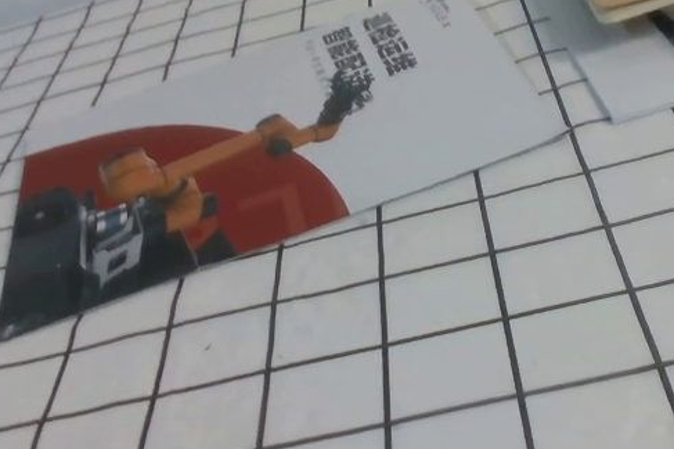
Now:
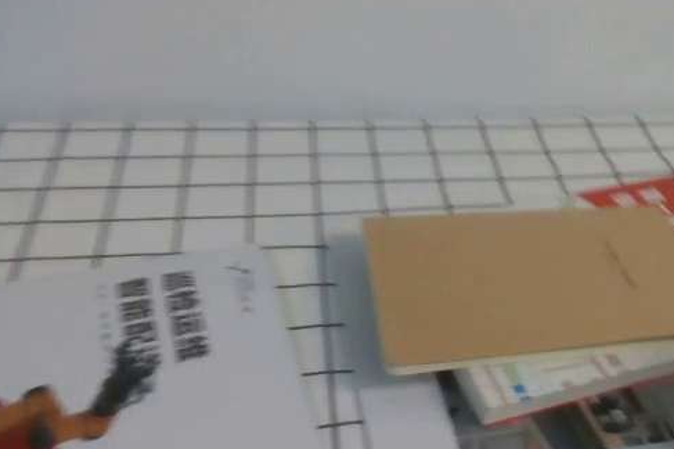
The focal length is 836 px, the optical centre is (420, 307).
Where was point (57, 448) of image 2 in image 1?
[294, 151]
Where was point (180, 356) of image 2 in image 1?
[392, 71]
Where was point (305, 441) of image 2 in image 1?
[527, 103]
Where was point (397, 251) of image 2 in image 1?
out of view
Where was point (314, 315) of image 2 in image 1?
[517, 18]
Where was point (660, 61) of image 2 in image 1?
out of view
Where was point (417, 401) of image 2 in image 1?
[641, 50]
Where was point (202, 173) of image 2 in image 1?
out of view
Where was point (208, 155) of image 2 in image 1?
out of view
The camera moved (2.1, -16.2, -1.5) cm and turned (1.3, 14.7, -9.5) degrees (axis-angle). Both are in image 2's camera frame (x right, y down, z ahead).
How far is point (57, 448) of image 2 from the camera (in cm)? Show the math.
Same point in image 1: (294, 151)
Lens distortion: small
With the camera's turn undone = (294, 151) rotated by (-1.3, -14.7, 9.5) degrees = (92, 122)
Parallax in y = 122 - 448 = -326 px
Pixels from centre = 122 - 307 = -185 px
Depth = (focal length × move down - pixels from centre × move ahead) / parallax = (836 × (-16.2) - (-185) × (-1.5)) / (-326) = (-13543.2 - 277.5) / (-326) = -13820.7 / (-326) = 42.4 cm
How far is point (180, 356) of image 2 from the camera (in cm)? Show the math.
Same point in image 1: (392, 71)
Lens distortion: small
With the camera's turn undone = (392, 71) rotated by (-1.3, -14.7, 9.5) degrees = (212, 64)
Parallax in y = 64 - 356 = -292 px
Pixels from centre = 64 - 307 = -243 px
Depth = (focal length × move down - pixels from centre × move ahead) / parallax = (836 × (-16.2) - (-243) × (-1.5)) / (-292) = (-13543.2 - 364.5) / (-292) = -13907.7 / (-292) = 47.6 cm
